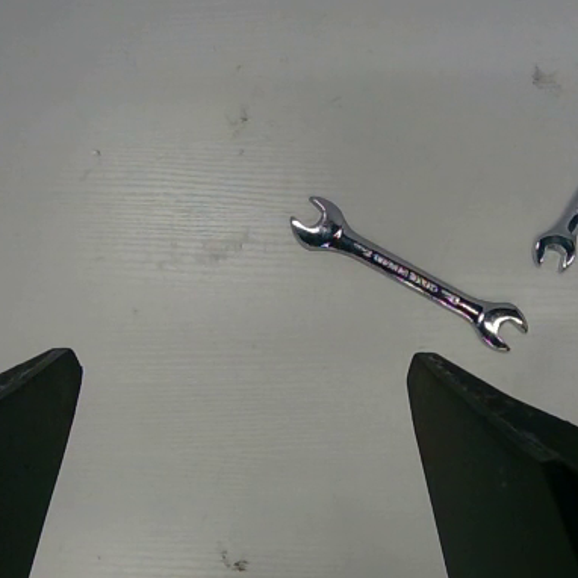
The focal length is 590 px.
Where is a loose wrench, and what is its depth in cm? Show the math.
Position in the image: (407, 274)
Endpoints: (314, 222), (503, 324)
Apparent size = √((503 - 314)² + (324 - 222)²) = 215 px
Real size ≈ 13.0 cm
Depth = focal length · real size / apparent size = 590 · 13.0 / 215 = 35.7 cm
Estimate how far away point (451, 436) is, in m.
0.12
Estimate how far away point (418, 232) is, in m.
0.36
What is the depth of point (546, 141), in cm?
36.9
